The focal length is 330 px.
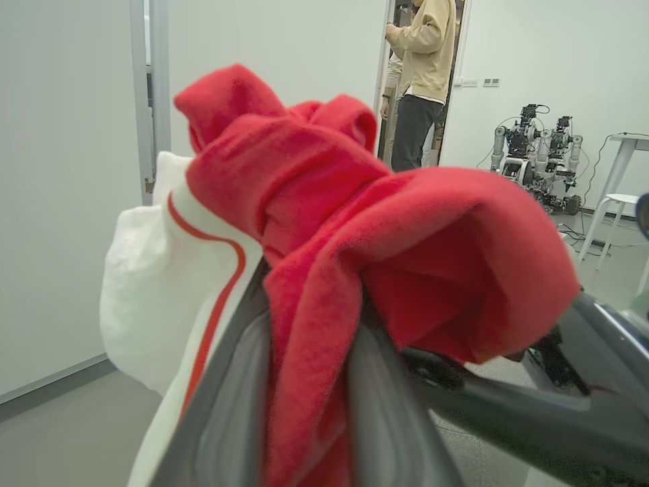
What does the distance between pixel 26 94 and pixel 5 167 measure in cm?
14.1

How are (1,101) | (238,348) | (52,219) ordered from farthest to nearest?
(52,219) → (1,101) → (238,348)

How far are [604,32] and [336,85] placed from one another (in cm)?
338.0

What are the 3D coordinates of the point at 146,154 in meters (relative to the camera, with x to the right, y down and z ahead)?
(-0.427, -0.214, 0.748)

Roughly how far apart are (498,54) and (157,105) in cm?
389.9

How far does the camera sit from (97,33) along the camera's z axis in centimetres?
59.8

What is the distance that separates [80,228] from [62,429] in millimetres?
437

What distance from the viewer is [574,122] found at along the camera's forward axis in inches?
132.00

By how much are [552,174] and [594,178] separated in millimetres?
675

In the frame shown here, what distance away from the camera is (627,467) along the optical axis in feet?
0.30

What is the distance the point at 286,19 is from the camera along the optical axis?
3.212 feet

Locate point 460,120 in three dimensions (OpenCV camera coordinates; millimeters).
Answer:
(1526, -1385, 3783)

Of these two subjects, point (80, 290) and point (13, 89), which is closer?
point (13, 89)

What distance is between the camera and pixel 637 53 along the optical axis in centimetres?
296.5

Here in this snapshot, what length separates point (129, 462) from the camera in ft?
2.02

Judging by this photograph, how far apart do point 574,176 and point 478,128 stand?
1.04m

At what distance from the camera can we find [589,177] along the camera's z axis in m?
3.38

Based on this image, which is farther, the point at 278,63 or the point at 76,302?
the point at 278,63

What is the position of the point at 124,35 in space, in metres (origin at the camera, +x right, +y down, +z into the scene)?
(-0.425, -0.445, 0.642)

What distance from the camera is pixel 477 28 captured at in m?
3.46

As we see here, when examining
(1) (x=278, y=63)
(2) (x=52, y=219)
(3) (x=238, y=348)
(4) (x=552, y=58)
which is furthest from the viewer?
(4) (x=552, y=58)

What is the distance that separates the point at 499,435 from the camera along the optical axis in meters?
0.10

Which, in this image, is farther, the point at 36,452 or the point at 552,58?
the point at 552,58
